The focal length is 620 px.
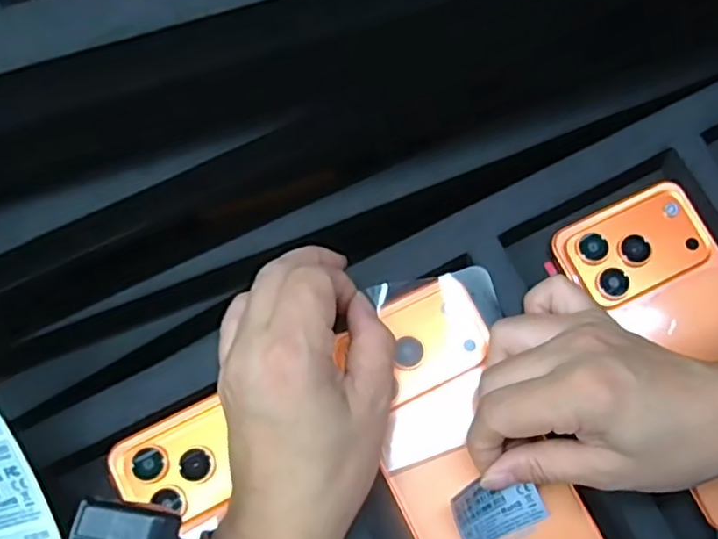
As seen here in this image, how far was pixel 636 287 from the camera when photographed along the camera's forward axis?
0.287 m

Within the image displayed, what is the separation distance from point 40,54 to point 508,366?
0.187 meters

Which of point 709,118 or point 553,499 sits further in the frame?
point 709,118

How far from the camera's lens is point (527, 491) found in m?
0.254

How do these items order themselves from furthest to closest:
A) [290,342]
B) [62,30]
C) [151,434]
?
1. [151,434]
2. [290,342]
3. [62,30]

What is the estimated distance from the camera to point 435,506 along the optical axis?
265 millimetres

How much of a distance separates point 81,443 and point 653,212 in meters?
0.289

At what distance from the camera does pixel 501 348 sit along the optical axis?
26.2cm

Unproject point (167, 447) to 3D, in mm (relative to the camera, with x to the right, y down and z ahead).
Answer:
(-85, 83, 285)

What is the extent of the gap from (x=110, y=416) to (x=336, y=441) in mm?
118

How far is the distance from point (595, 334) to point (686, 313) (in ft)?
0.260

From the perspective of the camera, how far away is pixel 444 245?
296 millimetres

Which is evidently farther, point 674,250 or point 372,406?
point 674,250

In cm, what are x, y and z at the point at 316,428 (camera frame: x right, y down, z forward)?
(-1.4, 6.0, 22.4)

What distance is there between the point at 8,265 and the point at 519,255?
22.9cm

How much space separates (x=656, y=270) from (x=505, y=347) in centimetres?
9.3

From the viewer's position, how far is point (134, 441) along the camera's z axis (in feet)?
0.953

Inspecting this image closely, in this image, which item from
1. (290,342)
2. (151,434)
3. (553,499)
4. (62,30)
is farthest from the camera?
(151,434)

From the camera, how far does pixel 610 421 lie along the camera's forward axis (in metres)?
0.209

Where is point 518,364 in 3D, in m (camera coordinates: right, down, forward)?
(0.067, 0.040, 0.247)

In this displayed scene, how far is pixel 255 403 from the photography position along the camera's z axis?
0.228 meters

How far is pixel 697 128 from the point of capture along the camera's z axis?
0.301m
